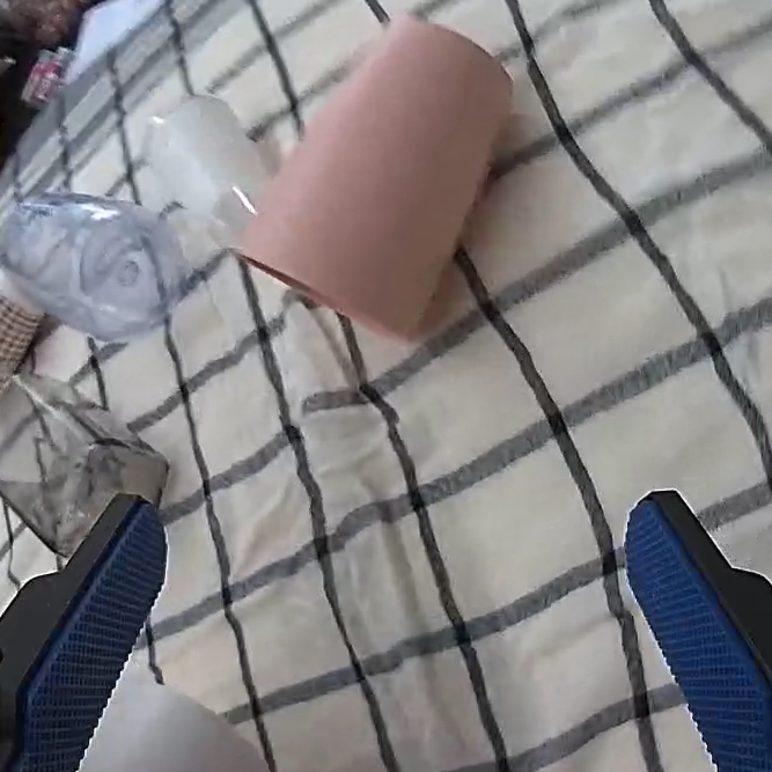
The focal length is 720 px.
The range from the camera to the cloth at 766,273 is 209 mm.
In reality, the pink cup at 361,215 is 63 mm wide.
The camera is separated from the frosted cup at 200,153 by 315 mm.
